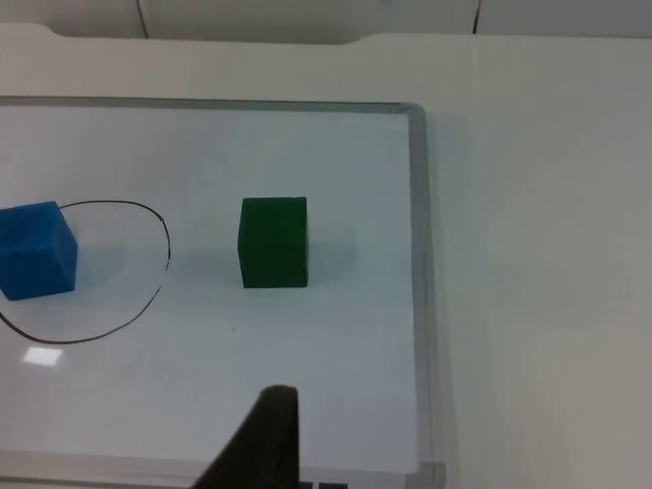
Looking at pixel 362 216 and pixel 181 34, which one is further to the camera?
pixel 181 34

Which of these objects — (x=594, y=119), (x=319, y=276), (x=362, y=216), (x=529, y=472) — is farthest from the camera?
(x=594, y=119)

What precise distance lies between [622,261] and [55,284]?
1.406 ft

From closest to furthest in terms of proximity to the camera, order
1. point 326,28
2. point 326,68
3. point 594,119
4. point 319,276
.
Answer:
point 319,276 < point 594,119 < point 326,68 < point 326,28

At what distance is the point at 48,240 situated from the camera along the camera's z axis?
0.443 meters

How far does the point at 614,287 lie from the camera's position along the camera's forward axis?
1.523 feet

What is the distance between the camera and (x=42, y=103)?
0.643 metres

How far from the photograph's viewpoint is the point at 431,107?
62.0cm

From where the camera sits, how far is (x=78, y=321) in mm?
458

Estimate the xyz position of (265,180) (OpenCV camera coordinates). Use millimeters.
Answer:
(-53, -73, 551)

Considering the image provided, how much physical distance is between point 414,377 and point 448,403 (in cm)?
2.8

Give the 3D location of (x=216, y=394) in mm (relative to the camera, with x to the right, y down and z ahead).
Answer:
(-72, 88, 413)

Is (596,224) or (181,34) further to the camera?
(181,34)

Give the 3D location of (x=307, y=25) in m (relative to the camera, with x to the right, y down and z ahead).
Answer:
(-0.021, -0.279, 0.736)

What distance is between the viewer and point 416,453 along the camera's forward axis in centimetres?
38.1

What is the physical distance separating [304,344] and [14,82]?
47.5cm

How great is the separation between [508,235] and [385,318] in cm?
13.2

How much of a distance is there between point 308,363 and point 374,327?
0.055m

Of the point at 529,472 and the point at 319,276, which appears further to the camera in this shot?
the point at 319,276

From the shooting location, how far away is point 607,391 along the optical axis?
408mm

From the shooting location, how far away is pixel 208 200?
1.764ft

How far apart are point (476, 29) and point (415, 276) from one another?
38.4 centimetres

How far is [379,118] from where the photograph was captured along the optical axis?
1.988 feet
